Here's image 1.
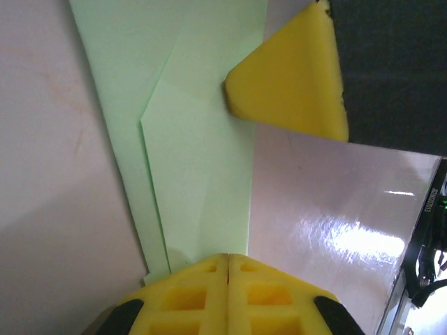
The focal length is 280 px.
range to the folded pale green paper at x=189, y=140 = 8.6 centimeters.
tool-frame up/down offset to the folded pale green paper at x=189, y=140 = Up: 4.2 centimeters.
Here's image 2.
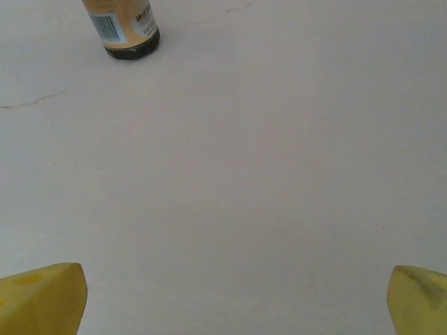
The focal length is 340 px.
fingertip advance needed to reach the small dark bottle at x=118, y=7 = 17.8 centimeters.
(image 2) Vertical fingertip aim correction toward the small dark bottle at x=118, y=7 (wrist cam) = Up.
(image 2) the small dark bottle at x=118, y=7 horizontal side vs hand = Left.
